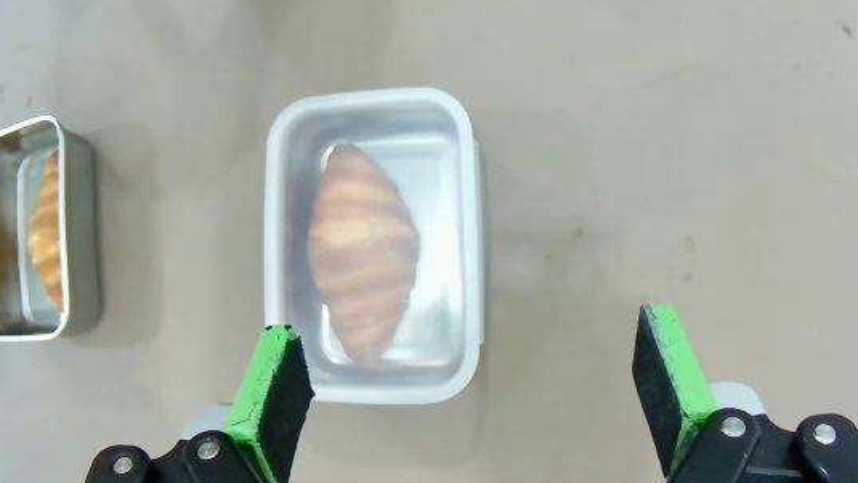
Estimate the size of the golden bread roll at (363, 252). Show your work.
True span ~ 13.8 cm
Edge pixels: (363, 153), (363, 361)
Span in the image = 361 - 153 = 208 px
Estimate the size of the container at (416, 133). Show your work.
True span ~ 19.5 cm
Edge pixels: (373, 92), (373, 401)
Span in the image = 401 - 92 = 309 px
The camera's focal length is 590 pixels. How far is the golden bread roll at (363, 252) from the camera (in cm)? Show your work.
Depth = focal length * true span / span in the image = 590 * 13.8 / 208 = 39.1 cm
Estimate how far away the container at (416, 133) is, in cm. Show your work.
Depth = focal length * true span / span in the image = 590 * 19.5 / 309 = 37.2 cm
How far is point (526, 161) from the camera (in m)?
0.40
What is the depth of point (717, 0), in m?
0.40
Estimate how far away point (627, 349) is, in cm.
37.5
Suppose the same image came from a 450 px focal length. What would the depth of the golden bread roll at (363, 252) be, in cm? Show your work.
Depth = focal length * true span / span in the image = 450 * 13.8 / 208 = 29.9 cm
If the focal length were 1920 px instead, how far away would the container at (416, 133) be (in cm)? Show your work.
Depth = focal length * true span / span in the image = 1920 * 19.5 / 309 = 121.2 cm
